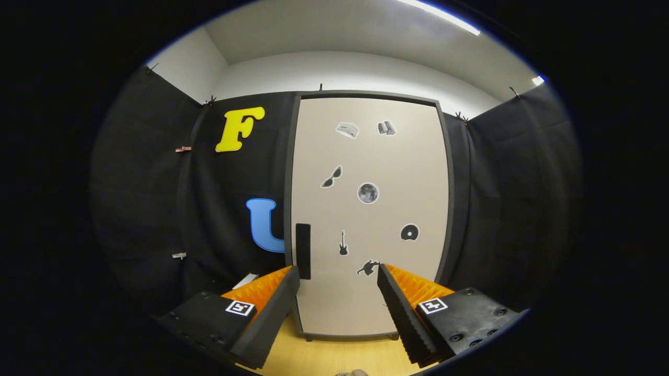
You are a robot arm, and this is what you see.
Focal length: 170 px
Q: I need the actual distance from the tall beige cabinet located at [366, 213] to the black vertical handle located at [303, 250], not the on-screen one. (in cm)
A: 16.2 centimetres
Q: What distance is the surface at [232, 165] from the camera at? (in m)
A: 0.753 metres
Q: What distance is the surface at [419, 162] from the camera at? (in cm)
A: 34.0 centimetres
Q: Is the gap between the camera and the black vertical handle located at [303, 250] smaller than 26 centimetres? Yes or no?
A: No
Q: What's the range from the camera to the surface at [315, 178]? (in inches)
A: 13.8 inches
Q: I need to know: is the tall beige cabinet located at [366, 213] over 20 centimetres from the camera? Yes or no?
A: Yes
